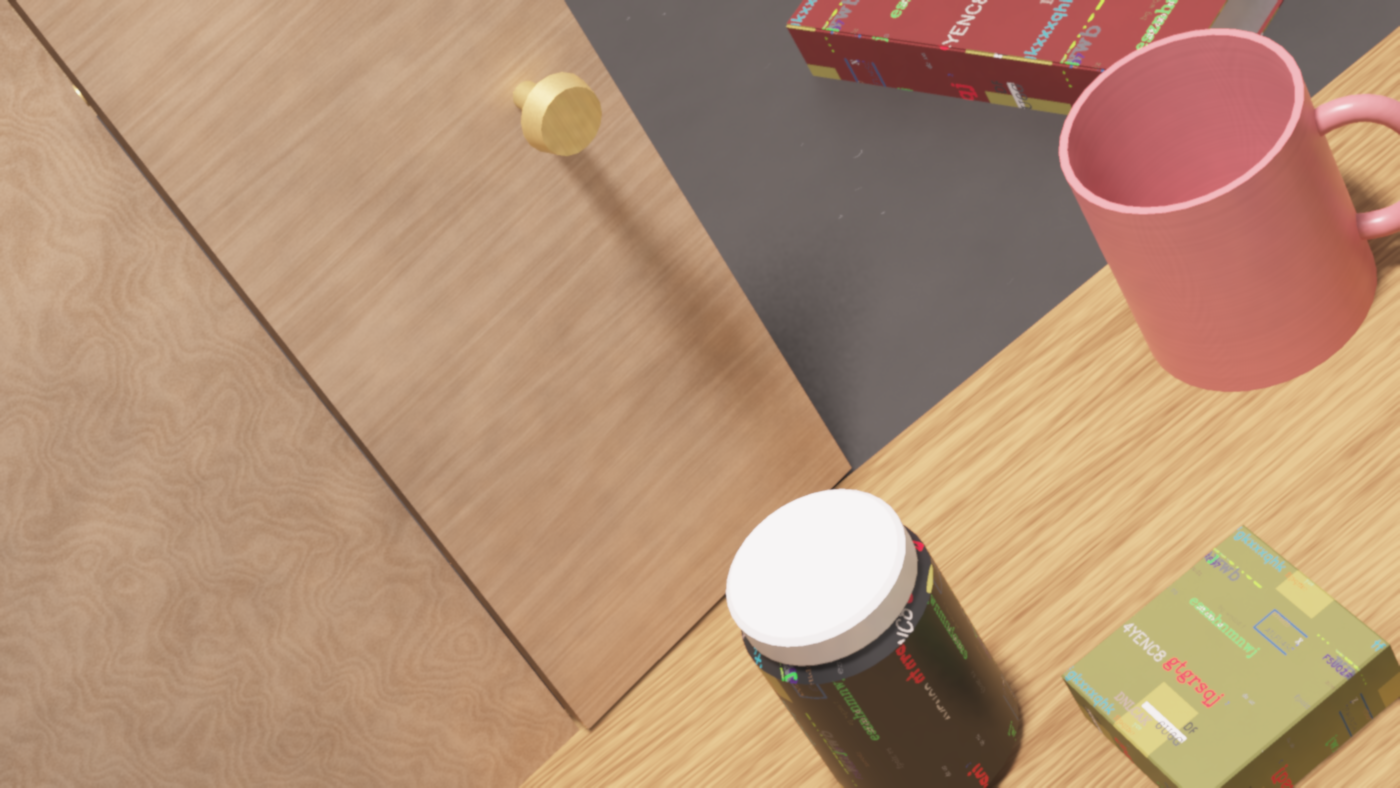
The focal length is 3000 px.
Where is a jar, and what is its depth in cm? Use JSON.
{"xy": [870, 647], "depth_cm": 98.0}
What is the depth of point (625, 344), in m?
1.072
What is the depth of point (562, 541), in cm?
109.0
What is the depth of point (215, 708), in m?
1.037
